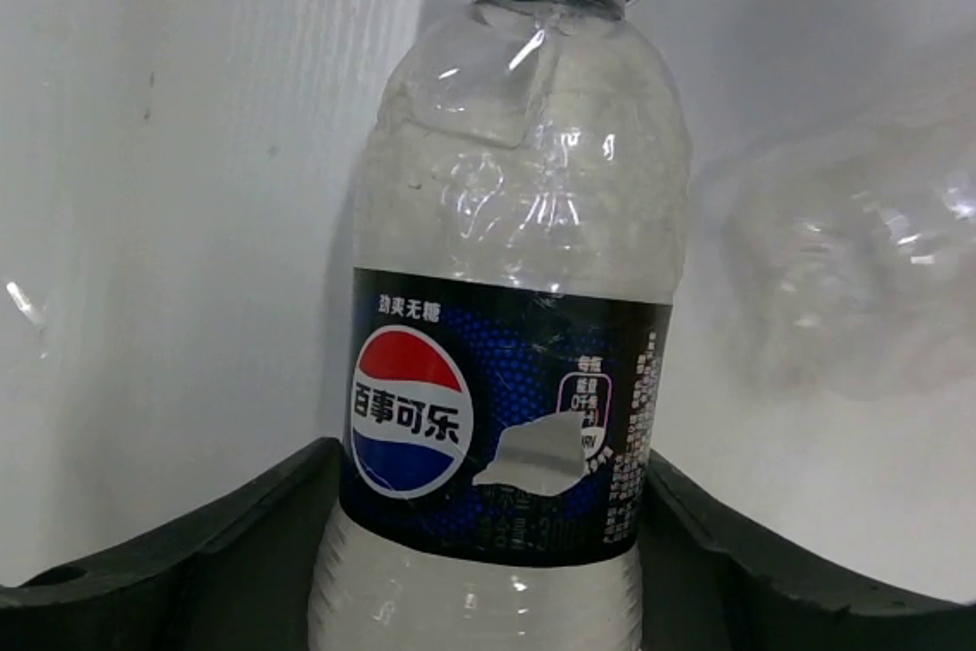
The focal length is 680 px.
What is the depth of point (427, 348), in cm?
10.5
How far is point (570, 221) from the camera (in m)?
0.105
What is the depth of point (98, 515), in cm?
17.1
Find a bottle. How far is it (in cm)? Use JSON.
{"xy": [518, 223], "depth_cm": 10.4}
